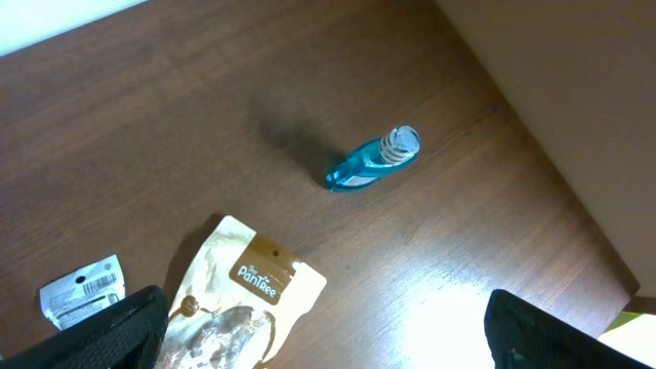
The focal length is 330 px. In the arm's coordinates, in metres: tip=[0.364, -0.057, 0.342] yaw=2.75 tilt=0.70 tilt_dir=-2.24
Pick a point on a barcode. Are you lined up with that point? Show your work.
Barcode: at (96, 285)
Going straight down, the gripper lands at: (267, 273)
Error right in the image ~ -0.189 m
Error up in the image ~ -0.013 m
Image right, in the arm's axes = (cos(yaw), sin(yaw)) = (cos(2.75), sin(2.75)) = (-0.924, 0.382)
Image up, in the arm's axes = (-sin(yaw), cos(yaw)) = (-0.382, -0.924)
Move = error right * image right + error up * image up = -0.189 * (-0.924, 0.382) + (-0.013) * (-0.382, -0.924) = (0.180, -0.060) m
Goal = tip + move = (0.364, -0.057) + (0.180, -0.060) = (0.544, -0.117) m
Length of the move = sqrt(0.180**2 + (-0.060)**2) = 0.190 m
Lined up (within 0.02 m)? 0.190 >= 0.02, so no
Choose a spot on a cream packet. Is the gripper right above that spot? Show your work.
Cream packet: at (249, 290)
Going straight down, the gripper lands at: (267, 273)
Error right in the image ~ -0.020 m
Error up in the image ~ -0.019 m
Image right, in the arm's axes = (cos(yaw), sin(yaw)) = (cos(2.75), sin(2.75)) = (-0.924, 0.382)
Image up, in the arm's axes = (-sin(yaw), cos(yaw)) = (-0.382, -0.924)
Move = error right * image right + error up * image up = -0.020 * (-0.924, 0.382) + (-0.019) * (-0.382, -0.924) = (0.026, 0.010) m
Goal = tip + move = (0.364, -0.057) + (0.026, 0.010) = (0.390, -0.047) m
Length of the move = sqrt(0.026**2 + 0.010**2) = 0.028 m
Lined up (within 0.02 m)? 0.028 >= 0.02, so no
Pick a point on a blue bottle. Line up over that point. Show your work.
Blue bottle: at (387, 153)
Going straight down, the gripper lands at: (267, 273)
Error right in the image ~ 0.106 m
Error up in the image ~ 0.118 m
Image right, in the arm's axes = (cos(yaw), sin(yaw)) = (cos(2.75), sin(2.75)) = (-0.924, 0.382)
Image up, in the arm's axes = (-sin(yaw), cos(yaw)) = (-0.382, -0.924)
Move = error right * image right + error up * image up = 0.106 * (-0.924, 0.382) + 0.118 * (-0.382, -0.924) = (-0.143, -0.069) m
Goal = tip + move = (0.364, -0.057) + (-0.143, -0.069) = (0.221, -0.126) m
Length of the move = sqrt((-0.143)**2 + (-0.069)**2) = 0.159 m
Lined up to begin with (within 0.02 m)? 0.159 >= 0.02, so no
